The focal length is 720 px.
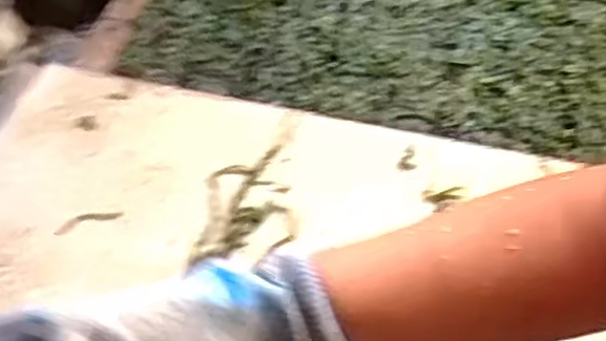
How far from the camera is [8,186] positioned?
57.4cm

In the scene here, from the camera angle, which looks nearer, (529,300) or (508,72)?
(529,300)

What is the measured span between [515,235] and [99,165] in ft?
1.176

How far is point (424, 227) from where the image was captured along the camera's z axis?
1.160 ft

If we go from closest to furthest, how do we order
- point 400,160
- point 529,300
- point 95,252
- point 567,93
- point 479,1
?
1. point 529,300
2. point 95,252
3. point 400,160
4. point 567,93
5. point 479,1

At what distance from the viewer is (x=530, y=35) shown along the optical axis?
732 mm

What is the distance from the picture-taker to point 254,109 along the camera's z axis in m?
0.642

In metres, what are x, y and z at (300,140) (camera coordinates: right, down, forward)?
(-0.001, -0.026, 0.614)

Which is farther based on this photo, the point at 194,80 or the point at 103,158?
the point at 194,80

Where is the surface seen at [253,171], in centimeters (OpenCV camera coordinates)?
(-3.8, 0.0, 59.7)

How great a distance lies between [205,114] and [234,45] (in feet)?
0.296

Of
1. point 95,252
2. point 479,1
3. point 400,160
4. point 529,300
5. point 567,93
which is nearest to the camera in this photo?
point 529,300

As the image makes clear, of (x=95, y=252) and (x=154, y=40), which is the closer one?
(x=95, y=252)

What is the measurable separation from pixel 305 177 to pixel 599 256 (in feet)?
0.968

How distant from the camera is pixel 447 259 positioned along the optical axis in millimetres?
342

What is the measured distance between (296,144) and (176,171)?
96mm

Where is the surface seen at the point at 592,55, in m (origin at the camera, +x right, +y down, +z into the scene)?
(0.299, -0.118, 0.704)

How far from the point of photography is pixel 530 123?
2.139ft

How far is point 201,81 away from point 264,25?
0.312ft

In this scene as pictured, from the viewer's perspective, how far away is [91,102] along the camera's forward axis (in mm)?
637

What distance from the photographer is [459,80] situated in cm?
68.2

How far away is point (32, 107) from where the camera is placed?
621mm

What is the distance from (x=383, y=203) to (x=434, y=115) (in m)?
0.114
